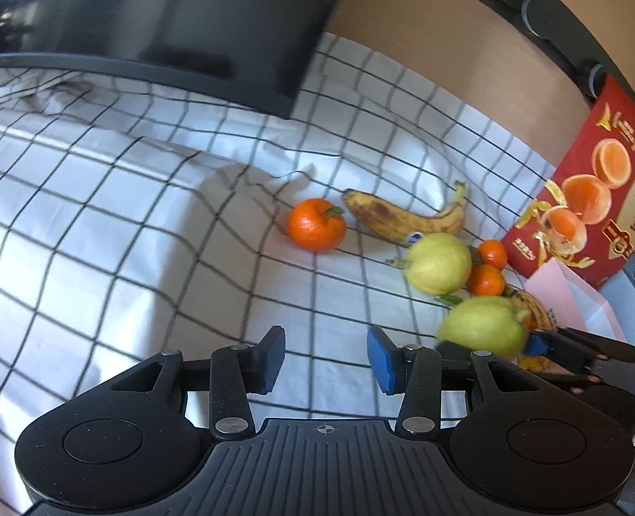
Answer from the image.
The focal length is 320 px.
[request] Point x=143, y=217 or point x=342, y=327: which one is nearer the camera?
[reply] Point x=143, y=217
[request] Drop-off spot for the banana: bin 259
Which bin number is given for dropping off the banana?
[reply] Bin 259
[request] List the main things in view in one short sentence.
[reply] A banana, some orange and green fruits, a red package, a checked cloth, a dark screen-like panel and black robot grippers are in view.
[request] Need depth of the lone tangerine seen at x=316, y=225 from the camera.
[reply] Approximately 9.9 inches
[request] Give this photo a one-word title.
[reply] Fruit
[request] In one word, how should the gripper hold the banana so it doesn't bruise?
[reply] Gently
